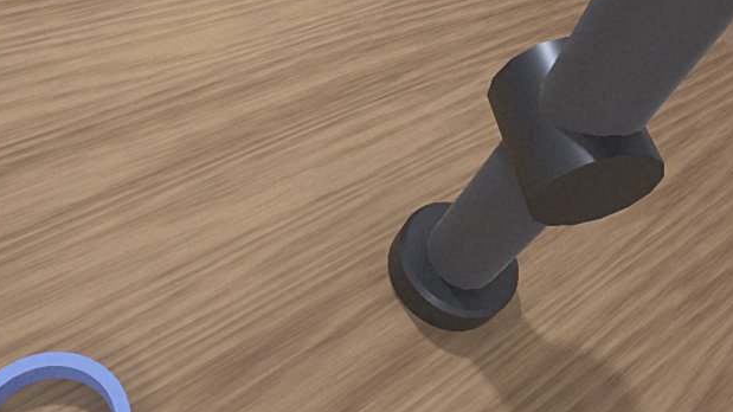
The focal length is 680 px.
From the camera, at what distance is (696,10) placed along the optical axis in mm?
278

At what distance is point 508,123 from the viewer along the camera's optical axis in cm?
39.1

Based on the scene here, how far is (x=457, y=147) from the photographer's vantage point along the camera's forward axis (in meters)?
0.630

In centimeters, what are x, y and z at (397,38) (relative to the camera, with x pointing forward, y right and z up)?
(68.4, 3.2, 17.1)

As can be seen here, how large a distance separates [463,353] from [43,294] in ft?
0.992

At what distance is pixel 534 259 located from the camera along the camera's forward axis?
0.588 m

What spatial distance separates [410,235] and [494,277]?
0.070m

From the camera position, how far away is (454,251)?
0.482m

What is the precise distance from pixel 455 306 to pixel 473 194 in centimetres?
9.5

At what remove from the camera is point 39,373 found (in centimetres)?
41.2

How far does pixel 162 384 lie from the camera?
17.46 inches

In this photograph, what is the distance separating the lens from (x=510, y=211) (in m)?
0.424

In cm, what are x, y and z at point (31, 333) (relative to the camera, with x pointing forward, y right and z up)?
(43.5, -21.6, -8.2)

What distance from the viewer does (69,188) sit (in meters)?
0.493

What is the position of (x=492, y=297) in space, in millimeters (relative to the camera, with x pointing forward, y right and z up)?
(512, 94, -68)
